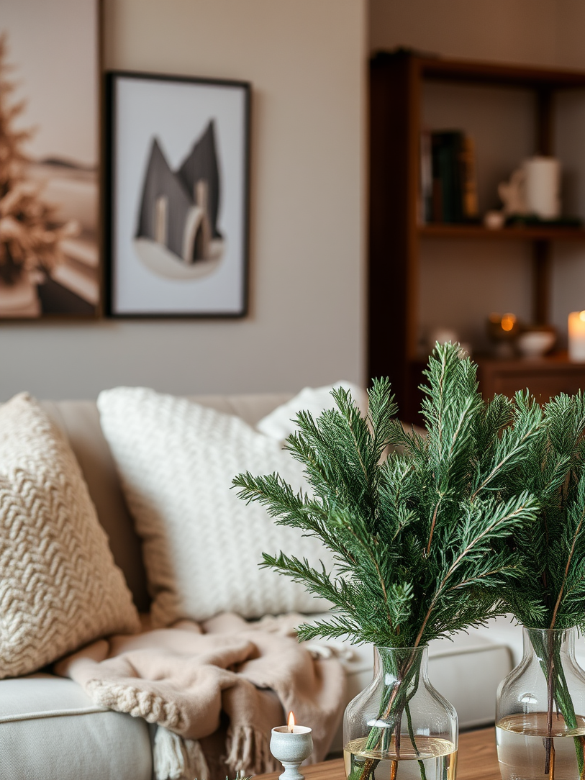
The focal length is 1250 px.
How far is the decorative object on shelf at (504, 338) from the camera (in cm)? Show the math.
Opposite edges: (504, 313), (504, 357)
True size ~ 17.2 cm
Size in pixels = 357 - 313 = 44 px
Distance from the camera = focal length * true size / size in pixels = 1250 * 17.2 / 44 = 488.6 cm
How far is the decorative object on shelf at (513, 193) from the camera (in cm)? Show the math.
Opposite edges: (519, 166), (522, 214)
True size ~ 18.7 cm
Size in pixels = sqrt((522 - 519)**2 + (214 - 166)**2) = 48 px
Distance from the camera = focal length * true size / size in pixels = 1250 * 18.7 / 48 = 487.0 cm
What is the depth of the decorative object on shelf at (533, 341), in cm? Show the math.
Opposite edges: (515, 341), (556, 341)
True size ~ 15.5 cm
Size in pixels = 556 - 515 = 41 px
Distance from the camera = focal length * true size / size in pixels = 1250 * 15.5 / 41 = 472.6 cm
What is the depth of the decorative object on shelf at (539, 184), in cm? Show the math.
Opposite edges: (541, 156), (541, 218)
True size ~ 24.1 cm
Size in pixels = 218 - 156 = 62 px
Distance from the camera = focal length * true size / size in pixels = 1250 * 24.1 / 62 = 485.9 cm
